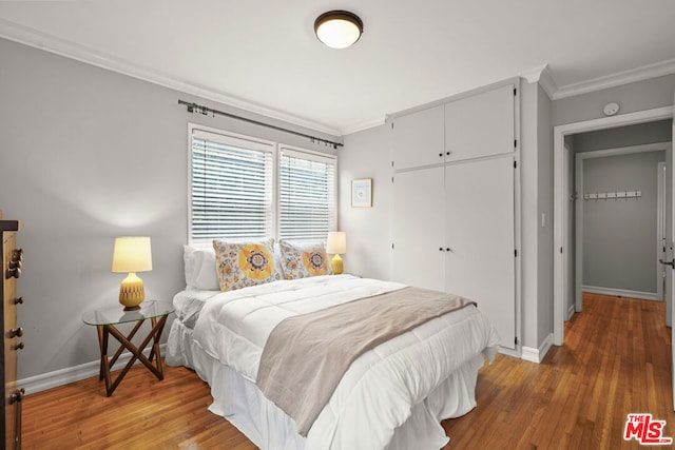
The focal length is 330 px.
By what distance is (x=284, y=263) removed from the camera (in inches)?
133

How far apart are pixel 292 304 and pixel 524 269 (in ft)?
7.14

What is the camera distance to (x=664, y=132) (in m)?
4.18

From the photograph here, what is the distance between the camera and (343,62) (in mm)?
2781

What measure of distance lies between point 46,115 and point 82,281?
4.23ft

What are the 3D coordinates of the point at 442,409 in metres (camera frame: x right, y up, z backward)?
(0.65, -1.15, -2.05)

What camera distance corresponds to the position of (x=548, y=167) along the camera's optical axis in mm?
3262

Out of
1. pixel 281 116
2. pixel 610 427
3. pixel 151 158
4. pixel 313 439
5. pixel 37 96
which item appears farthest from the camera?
pixel 281 116

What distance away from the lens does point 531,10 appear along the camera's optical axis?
6.86 feet

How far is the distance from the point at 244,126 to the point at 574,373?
390cm

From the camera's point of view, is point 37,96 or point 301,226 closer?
point 37,96

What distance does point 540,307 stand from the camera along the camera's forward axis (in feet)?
9.94

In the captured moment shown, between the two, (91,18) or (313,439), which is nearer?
(313,439)

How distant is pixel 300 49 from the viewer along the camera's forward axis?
2.57m

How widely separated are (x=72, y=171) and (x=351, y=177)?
120 inches

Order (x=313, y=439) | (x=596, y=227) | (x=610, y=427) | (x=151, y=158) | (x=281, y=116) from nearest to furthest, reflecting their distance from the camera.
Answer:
(x=313, y=439)
(x=610, y=427)
(x=151, y=158)
(x=281, y=116)
(x=596, y=227)

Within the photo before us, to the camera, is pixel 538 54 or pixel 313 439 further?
pixel 538 54

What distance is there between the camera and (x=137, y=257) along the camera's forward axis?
2545 mm

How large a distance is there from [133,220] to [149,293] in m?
0.66

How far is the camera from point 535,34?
7.77 feet

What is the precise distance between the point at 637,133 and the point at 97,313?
6352mm

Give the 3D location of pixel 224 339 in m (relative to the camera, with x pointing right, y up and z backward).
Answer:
(-0.75, -0.76, -2.19)

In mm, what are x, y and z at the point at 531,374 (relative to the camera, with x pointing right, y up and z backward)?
(1586, -1227, -2705)
